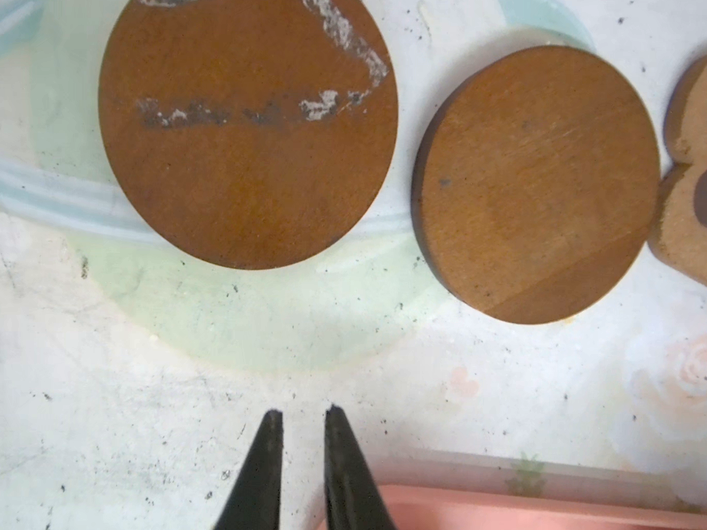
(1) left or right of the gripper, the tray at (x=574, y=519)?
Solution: right
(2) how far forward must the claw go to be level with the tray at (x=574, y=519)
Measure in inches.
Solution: 1.3 inches
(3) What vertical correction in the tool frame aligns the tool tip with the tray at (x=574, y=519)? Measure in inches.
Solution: down: 4.4 inches
